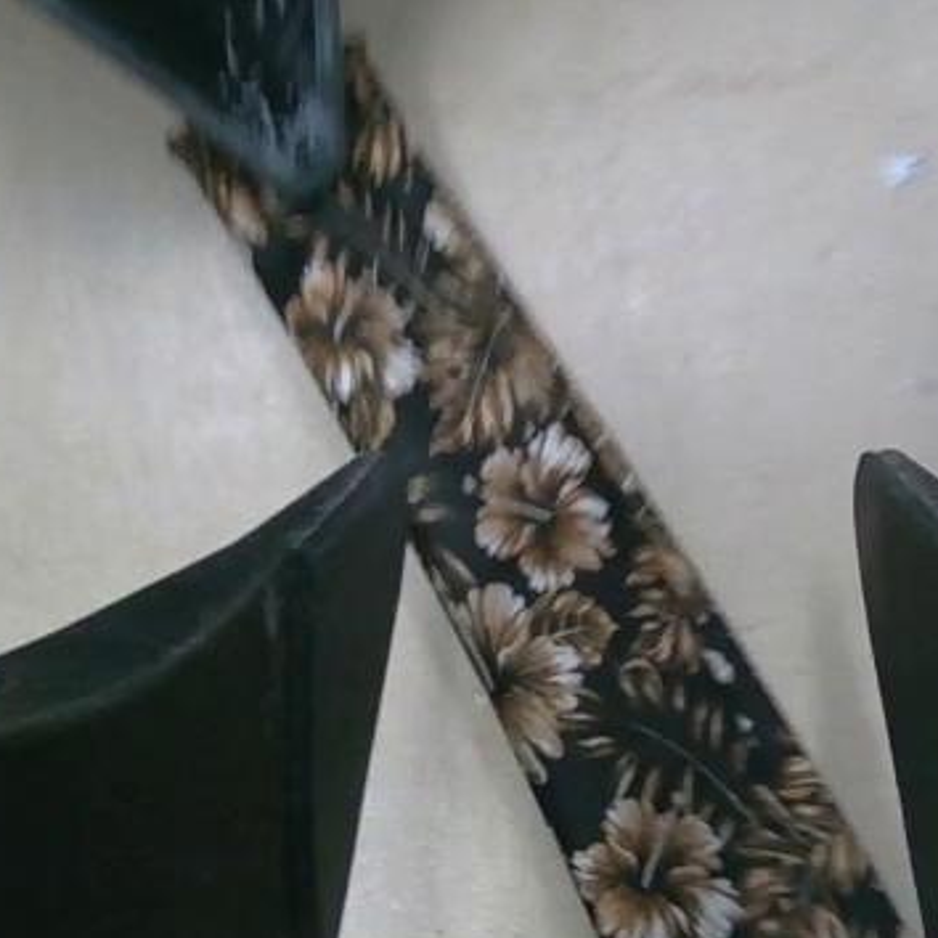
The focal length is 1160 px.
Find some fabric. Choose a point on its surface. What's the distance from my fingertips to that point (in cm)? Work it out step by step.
Where the fingertips would meet: pixel (629, 473), depth: about 15.0 cm
Fabric: pixel (724, 881), depth: about 17.4 cm
Forward = object depth - fingertip depth = 17.4 - 15.0 = 2.4 cm
Right of the fingertips: about 1.4 cm
Down from the fingertips: about 6.5 cm
Distance = sqrt(forward^2 + right^2 + down^2) = sqrt(2.4^2 + 1.4^2 + 6.5^2) = 7.1 cm
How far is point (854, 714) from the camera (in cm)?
18.9
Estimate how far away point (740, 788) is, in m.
0.177
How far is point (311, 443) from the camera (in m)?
0.199
